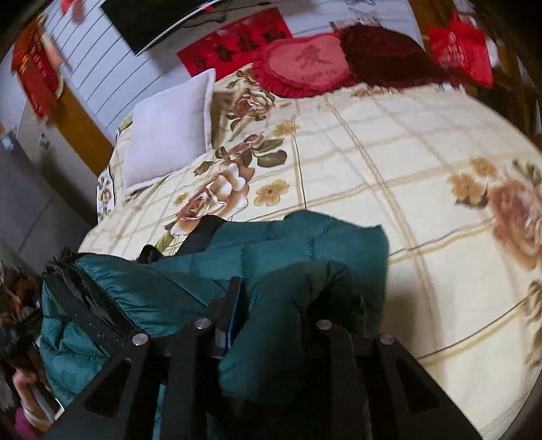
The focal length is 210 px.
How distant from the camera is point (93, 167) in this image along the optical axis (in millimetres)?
1032

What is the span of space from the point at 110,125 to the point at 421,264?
141.7cm

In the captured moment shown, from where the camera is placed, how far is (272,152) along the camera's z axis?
0.376 meters

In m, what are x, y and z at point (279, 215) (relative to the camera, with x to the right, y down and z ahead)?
(0.022, -0.020, 0.260)

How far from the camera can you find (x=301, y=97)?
0.652 meters

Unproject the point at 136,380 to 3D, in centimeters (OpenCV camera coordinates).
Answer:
(-3.9, 4.7, 4.3)

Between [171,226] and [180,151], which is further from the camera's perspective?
[180,151]

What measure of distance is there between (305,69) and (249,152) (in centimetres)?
51.8

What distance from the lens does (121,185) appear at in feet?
2.546

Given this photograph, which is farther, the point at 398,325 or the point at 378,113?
the point at 378,113

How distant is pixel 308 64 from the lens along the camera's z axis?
0.570 m

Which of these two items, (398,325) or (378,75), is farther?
(378,75)

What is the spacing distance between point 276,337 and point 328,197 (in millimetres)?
206

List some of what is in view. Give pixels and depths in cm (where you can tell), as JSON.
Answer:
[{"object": "dark red cushion", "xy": [382, 57]}, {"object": "jacket", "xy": [298, 250], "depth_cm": 16.2}]

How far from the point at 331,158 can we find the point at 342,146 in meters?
0.038

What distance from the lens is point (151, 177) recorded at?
0.635 meters

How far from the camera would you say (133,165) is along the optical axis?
62.5cm

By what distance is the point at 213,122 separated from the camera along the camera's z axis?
0.642 m
